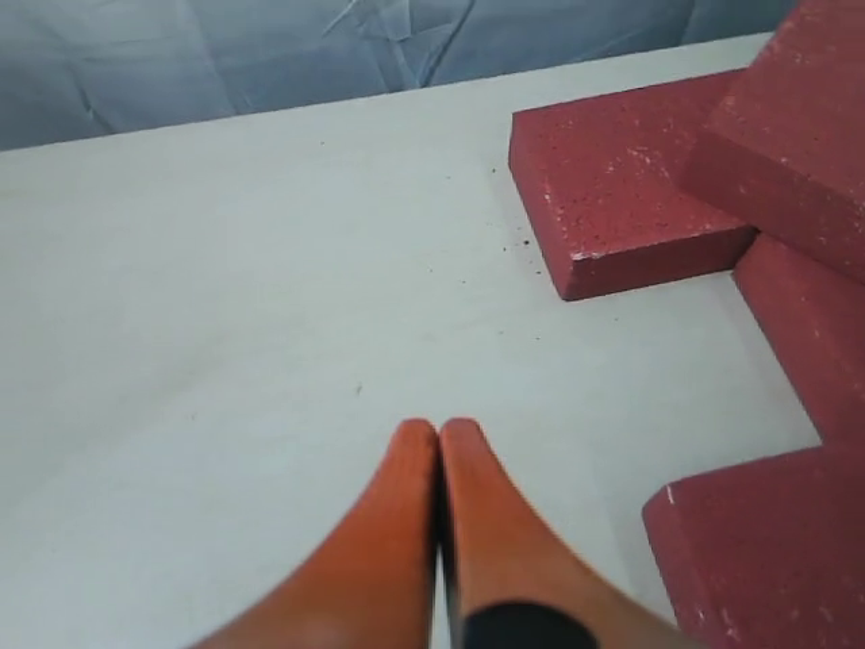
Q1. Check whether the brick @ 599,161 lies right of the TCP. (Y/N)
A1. Y

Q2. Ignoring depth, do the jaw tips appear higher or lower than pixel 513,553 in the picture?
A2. higher

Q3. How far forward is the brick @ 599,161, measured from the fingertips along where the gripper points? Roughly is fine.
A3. approximately 31 centimetres

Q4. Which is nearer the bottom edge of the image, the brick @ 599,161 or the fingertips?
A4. the fingertips

